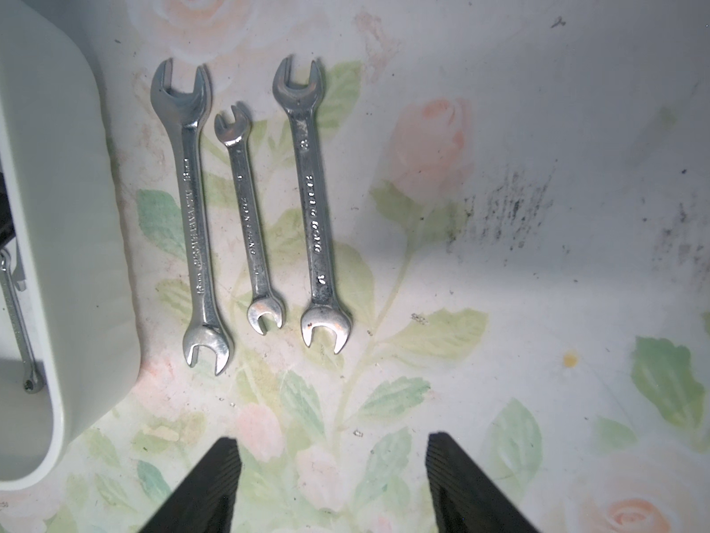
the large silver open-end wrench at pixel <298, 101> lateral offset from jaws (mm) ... 14 to the left
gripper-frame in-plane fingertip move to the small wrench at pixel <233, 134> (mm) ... 52 to the left and 78 up
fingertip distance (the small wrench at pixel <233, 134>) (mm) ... 153
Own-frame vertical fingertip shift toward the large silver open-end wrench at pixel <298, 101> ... up
